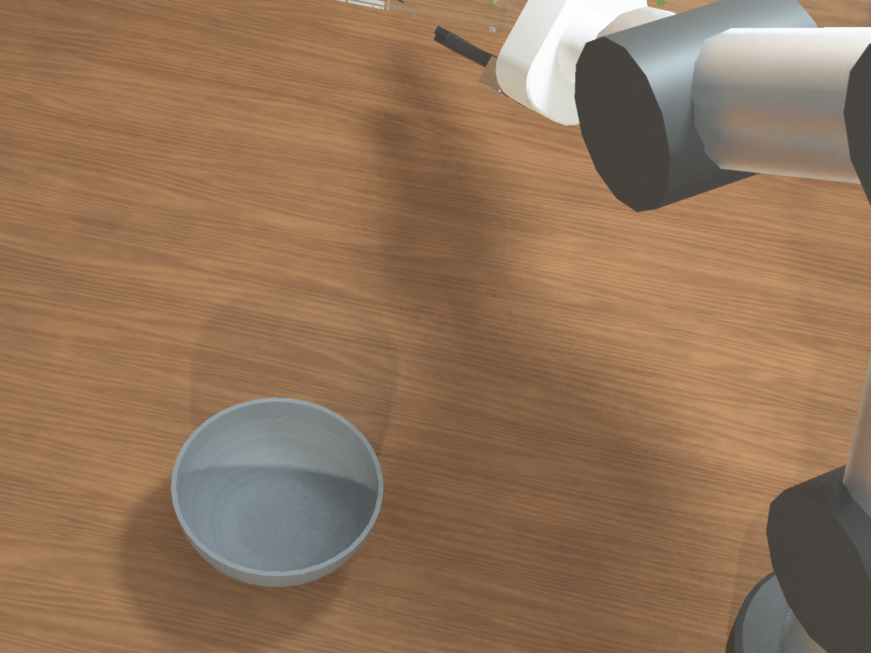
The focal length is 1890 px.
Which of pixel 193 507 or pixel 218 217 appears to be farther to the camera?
pixel 218 217

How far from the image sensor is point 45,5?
1.443 meters

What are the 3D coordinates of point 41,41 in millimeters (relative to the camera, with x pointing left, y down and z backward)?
(295, -214, -1419)

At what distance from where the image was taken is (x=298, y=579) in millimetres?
1107

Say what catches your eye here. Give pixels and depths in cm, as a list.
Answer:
- bowl [277,491]: 118.9 cm

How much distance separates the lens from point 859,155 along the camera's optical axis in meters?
0.847

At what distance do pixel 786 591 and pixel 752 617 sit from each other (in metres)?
0.087

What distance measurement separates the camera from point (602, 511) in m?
1.205

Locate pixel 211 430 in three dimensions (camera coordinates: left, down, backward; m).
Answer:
(0.138, 0.064, -1.166)

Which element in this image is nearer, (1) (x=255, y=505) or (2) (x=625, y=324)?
(1) (x=255, y=505)

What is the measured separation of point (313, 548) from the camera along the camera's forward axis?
1.166 metres

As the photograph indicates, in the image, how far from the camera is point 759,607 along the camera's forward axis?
1.131 metres

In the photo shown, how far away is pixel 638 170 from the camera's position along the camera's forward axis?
1.021 metres

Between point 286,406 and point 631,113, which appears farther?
point 286,406

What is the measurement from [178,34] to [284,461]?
40.3 cm

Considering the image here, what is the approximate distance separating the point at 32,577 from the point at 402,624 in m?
0.225

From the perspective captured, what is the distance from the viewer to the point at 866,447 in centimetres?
95.0

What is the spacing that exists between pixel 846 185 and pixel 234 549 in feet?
1.784
